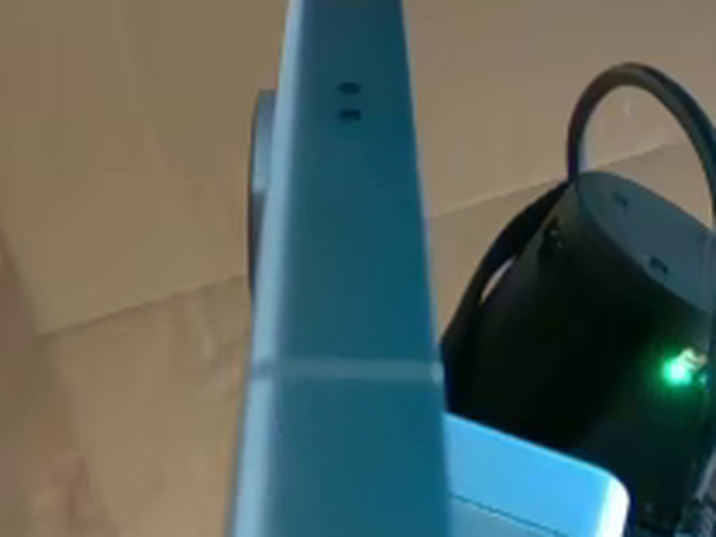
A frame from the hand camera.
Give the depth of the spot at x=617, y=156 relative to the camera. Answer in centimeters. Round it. 99
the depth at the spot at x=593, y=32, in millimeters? 967
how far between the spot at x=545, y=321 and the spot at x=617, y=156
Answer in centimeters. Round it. 76
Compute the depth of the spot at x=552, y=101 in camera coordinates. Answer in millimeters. 982
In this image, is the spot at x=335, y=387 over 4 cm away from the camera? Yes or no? yes
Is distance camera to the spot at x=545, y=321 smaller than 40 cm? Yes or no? yes
